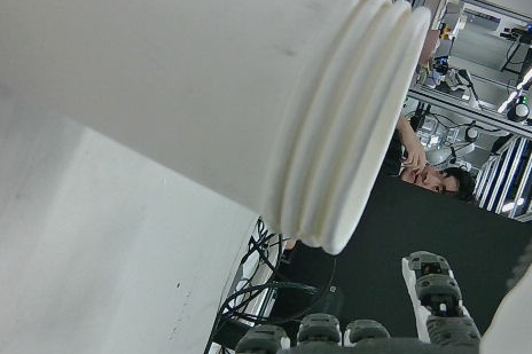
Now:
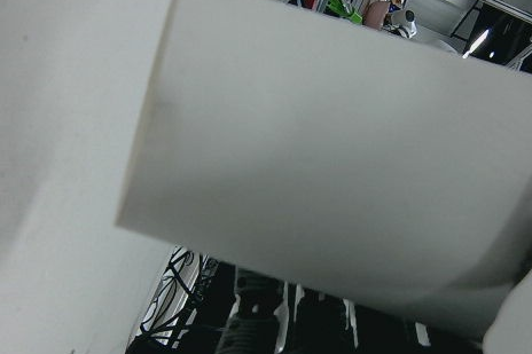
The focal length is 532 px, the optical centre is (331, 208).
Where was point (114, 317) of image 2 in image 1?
[210, 264]
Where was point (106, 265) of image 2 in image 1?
[207, 197]
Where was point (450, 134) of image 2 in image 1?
out of view
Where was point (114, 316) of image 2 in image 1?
[210, 262]
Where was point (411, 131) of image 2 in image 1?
out of view
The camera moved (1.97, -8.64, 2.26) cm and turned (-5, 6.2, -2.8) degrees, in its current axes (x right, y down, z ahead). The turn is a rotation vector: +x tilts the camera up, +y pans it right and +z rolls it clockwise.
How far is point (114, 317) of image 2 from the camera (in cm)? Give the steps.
Match in image 1: (210, 264)
Lens distortion: small
Corrected for the turn = (210, 264) rotated by (5, -6.2, 2.8) degrees = (147, 211)
Shift in y = 211 − 317 = -106 px
Pixels from centre = 211 − 208 = 3 px
Depth = (focal length × move down − pixels from centre × move ahead) / shift = (532 × (-8.64) − 3 × 2.26) / (-106) = (-4596.48 − 6.78) / (-106) = -4603.26 / (-106) = 43.4 cm
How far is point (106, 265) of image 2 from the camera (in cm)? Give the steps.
Match in image 1: (207, 197)
Lens distortion: small
Corrected for the turn = (207, 197) rotated by (5, -6.2, 2.8) degrees = (145, 141)
Shift in y = 141 − 265 = -124 px
Pixels from centre = 141 − 208 = -67 px
Depth = (focal length × move down − pixels from centre × move ahead) / shift = (532 × (-8.64) − (-67) × 2.26) / (-124) = (-4596.48 − (-151.42)) / (-124) = -4445.06 / (-124) = 35.8 cm
